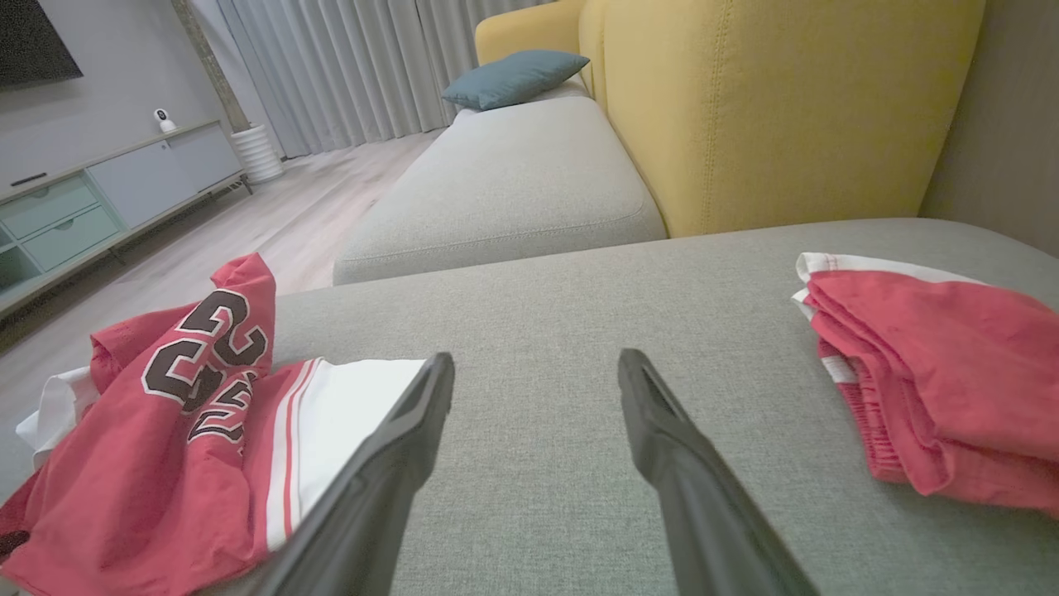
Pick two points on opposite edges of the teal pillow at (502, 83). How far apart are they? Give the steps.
Real span ≈ 52.3 cm
Endpoints: (453, 102), (577, 55)
Span in the image = √((577 - 453)² + (102 - 55)²) = 133 px
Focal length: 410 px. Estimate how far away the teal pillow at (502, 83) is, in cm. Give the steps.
Distance from the camera = focal length × real span / span in the image = 410 × 52.3 / 133 = 161.2 cm
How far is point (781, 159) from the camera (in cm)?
48.0
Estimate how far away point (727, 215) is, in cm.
53.6
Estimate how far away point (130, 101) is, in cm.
234.0
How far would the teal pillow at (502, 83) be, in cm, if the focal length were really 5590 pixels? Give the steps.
Distance from the camera = focal length × real span / span in the image = 5590 × 52.3 / 133 = 2198.2 cm
